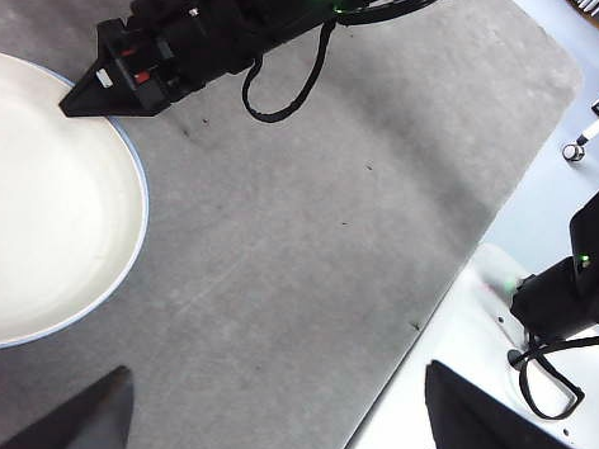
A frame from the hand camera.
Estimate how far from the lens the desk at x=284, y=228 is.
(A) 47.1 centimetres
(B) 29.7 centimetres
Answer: A
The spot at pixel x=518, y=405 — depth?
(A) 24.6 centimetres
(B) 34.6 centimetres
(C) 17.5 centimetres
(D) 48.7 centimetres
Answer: D
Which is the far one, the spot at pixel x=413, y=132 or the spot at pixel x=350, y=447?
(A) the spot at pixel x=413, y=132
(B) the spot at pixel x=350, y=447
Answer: A
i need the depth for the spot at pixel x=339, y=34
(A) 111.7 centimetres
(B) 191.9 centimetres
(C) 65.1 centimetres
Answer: C
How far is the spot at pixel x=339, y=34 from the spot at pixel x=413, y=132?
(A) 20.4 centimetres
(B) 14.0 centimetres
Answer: B
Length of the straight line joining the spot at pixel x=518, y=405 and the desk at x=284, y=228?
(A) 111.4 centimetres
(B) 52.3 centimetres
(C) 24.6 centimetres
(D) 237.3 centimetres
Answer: C
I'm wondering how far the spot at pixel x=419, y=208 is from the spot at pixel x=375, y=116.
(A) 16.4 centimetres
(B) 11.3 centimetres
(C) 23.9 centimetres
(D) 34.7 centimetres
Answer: B
